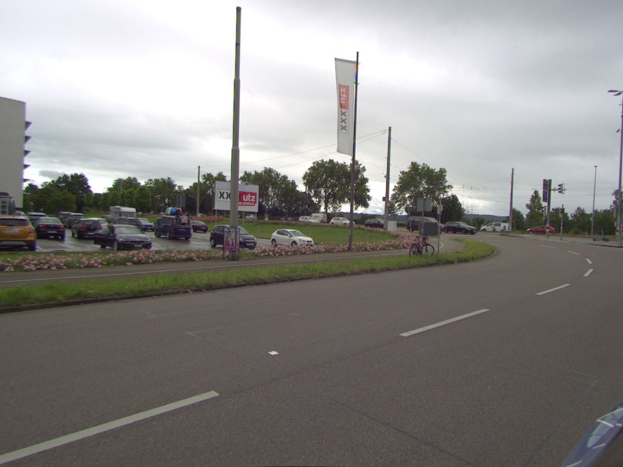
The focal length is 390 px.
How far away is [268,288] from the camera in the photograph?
9740mm

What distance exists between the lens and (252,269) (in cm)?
1145

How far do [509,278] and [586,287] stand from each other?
2.07m

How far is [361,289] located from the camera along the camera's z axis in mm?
9765

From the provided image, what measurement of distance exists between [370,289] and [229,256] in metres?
7.39

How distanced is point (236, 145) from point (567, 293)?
11.9 m

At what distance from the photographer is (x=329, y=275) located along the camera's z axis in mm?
12616

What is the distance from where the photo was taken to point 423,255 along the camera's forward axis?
18.2m

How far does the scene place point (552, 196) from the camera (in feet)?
142

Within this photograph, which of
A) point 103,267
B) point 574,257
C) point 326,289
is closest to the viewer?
point 326,289

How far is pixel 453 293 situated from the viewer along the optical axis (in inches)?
376

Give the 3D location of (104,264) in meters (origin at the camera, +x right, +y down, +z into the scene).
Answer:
(-7.03, 1.01, 12.89)

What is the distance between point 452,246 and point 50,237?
2739 centimetres

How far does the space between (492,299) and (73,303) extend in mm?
8819

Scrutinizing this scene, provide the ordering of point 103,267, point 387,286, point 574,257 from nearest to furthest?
point 387,286, point 103,267, point 574,257

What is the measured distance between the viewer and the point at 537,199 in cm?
7497

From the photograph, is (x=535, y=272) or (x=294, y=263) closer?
(x=294, y=263)

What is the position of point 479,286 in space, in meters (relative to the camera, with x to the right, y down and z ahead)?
(4.57, 1.40, 10.73)

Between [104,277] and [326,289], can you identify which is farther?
[104,277]

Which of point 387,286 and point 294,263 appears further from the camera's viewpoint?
point 294,263

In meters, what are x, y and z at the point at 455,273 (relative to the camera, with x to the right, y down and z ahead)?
(5.07, 1.35, 13.79)

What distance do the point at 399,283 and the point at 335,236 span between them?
31629mm

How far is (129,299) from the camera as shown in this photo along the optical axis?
8156mm
